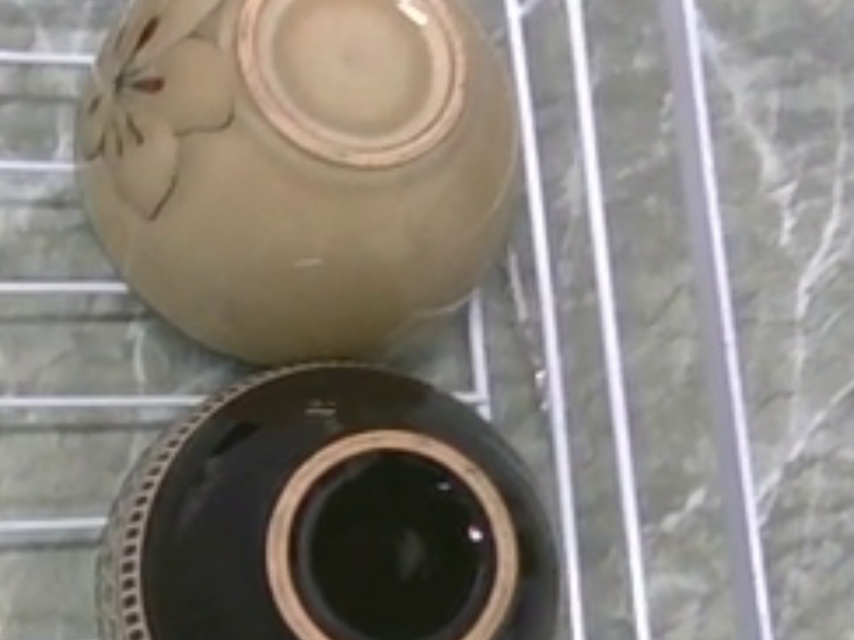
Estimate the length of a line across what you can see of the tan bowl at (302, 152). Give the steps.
True size ≈ 10.1 cm
Edges: (82, 161), (511, 124)
Size in pixels = √((511 − 82)² + (161 − 124)²) = 431 px
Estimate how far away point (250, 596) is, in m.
0.28
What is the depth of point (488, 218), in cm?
33.0
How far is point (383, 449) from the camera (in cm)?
28.6
